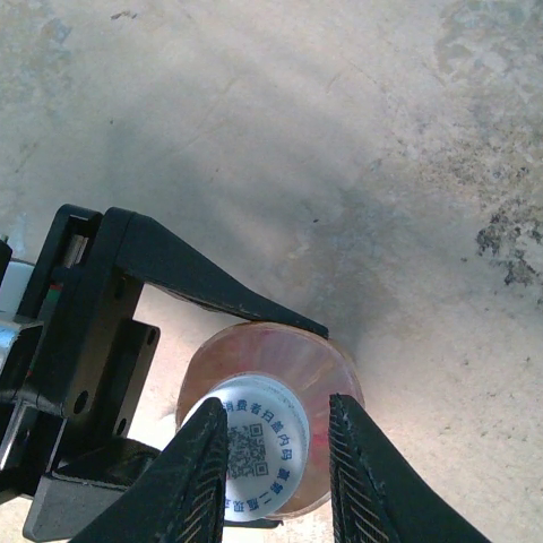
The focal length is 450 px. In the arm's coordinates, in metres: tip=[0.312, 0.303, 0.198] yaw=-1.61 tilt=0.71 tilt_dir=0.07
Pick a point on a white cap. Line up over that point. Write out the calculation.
White cap: pixel (268, 429)
Spot straight below the gripper: (284, 415)
Offset right in the picture ≈ -0.004 m
Offset up in the picture ≈ -0.003 m
Picture right, in the arm's axes = (cos(yaw), sin(yaw)) = (cos(-1.61), sin(-1.61)) = (-0.039, -0.999)
Picture up, in the arm's axes = (-sin(yaw), cos(yaw)) = (0.999, -0.039)
Move = offset right × picture right + offset up × picture up = -0.004 × (-0.039, -0.999) + (-0.003) × (0.999, -0.039) = (-0.003, 0.004) m
Goal = tip + move = (0.312, 0.303) + (-0.003, 0.004) = (0.309, 0.307) m
Distance to move = √((-0.003)² + 0.004²) = 0.005 m
Lined up already (within 0.02 m)? 0.005 < 0.02, so yes
